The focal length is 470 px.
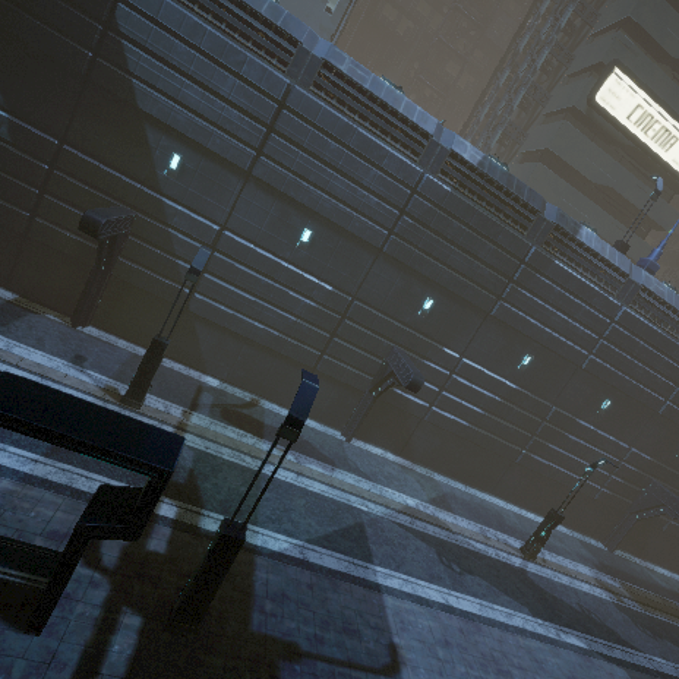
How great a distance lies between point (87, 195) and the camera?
59.4ft

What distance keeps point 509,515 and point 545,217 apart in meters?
14.9

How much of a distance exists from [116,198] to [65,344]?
5.69m

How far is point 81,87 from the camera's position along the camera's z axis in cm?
1729

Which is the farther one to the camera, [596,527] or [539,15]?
[539,15]

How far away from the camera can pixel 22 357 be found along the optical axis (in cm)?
1530

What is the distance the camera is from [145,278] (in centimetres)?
1920

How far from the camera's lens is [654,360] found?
913 inches

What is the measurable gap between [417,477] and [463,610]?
797 cm

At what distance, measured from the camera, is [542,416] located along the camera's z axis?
76.7 feet

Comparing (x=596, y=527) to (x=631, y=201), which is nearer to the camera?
(x=596, y=527)

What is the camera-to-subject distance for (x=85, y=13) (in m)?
16.7

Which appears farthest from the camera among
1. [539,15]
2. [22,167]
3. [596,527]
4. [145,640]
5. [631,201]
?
[539,15]

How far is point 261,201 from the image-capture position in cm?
1902

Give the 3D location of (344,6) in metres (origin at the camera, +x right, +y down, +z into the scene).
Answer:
(0.47, -20.43, 29.61)

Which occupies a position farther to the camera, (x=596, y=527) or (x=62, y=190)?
(x=596, y=527)

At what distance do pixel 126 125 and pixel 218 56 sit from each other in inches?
162

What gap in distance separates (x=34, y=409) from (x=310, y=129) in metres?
14.6

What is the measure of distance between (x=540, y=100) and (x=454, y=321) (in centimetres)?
2282

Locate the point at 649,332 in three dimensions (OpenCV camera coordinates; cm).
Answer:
(1579, -32, 2266)

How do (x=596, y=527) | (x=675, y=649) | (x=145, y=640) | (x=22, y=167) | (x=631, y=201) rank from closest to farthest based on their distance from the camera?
(x=145, y=640)
(x=22, y=167)
(x=675, y=649)
(x=596, y=527)
(x=631, y=201)

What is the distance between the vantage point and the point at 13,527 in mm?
9795

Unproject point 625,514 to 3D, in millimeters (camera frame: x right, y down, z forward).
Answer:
(16841, 10271, 25886)
